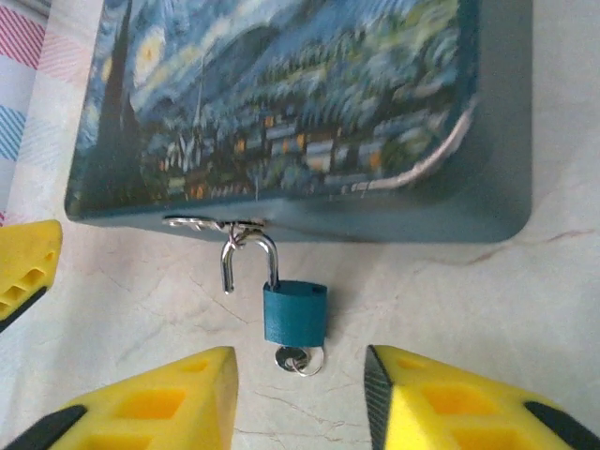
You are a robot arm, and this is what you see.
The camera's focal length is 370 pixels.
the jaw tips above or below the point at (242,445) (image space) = above
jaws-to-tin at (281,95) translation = left by 0.5 centimeters, up by 6.2 centimeters, forward by 2.1 centimeters
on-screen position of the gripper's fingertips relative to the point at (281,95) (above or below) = below
